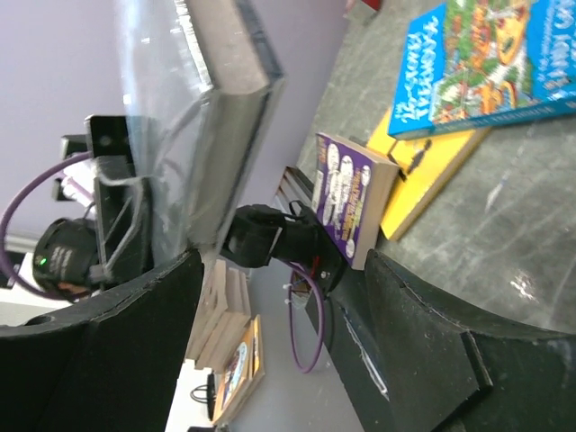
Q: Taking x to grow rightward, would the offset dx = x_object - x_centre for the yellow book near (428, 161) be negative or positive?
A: Positive.
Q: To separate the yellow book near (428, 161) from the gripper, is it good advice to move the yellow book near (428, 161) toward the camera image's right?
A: Yes.
